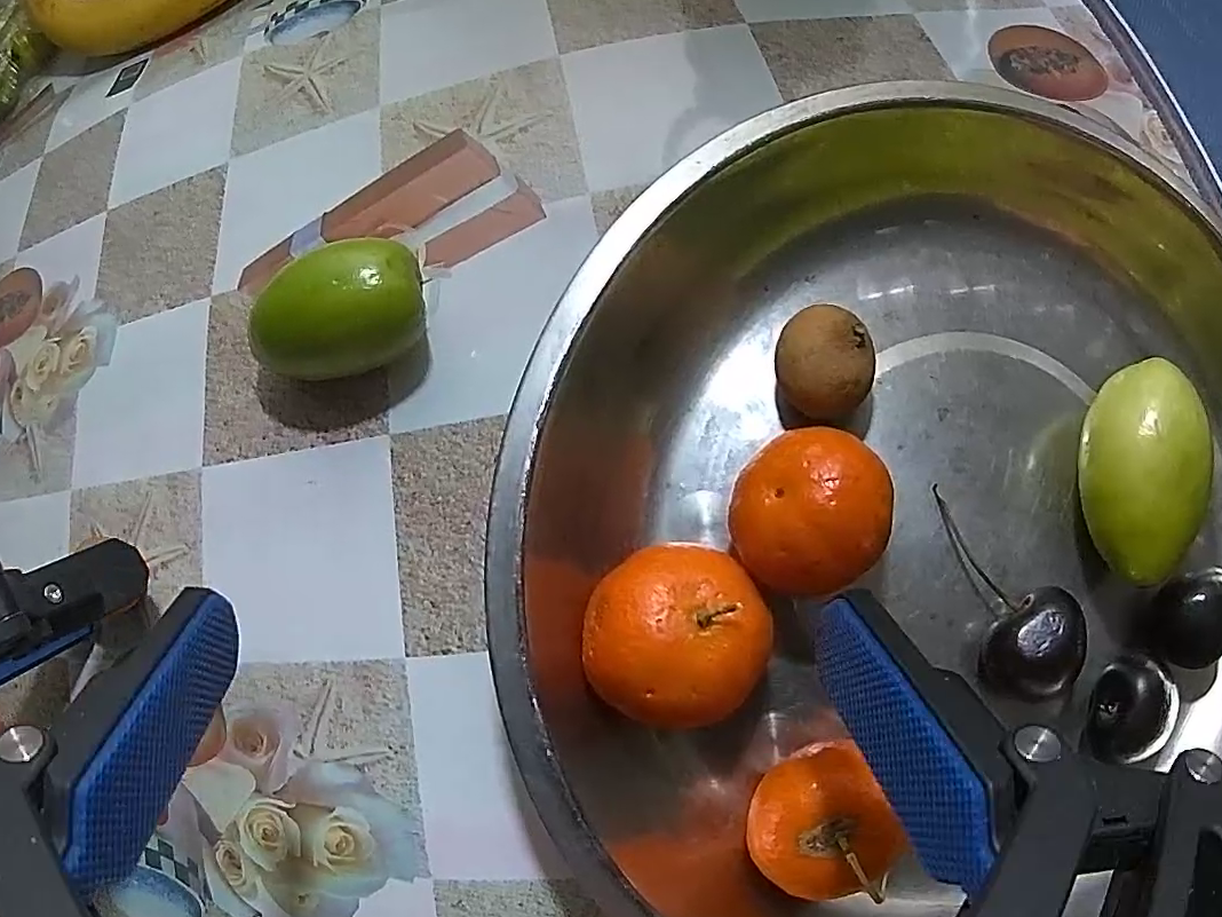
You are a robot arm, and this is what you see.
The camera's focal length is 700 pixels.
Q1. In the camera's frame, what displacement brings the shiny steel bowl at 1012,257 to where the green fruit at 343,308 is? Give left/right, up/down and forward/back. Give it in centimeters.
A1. Left: 18.5 cm, down: 1.7 cm and forward: 1.1 cm

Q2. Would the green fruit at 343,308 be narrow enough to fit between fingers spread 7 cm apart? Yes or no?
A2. Yes

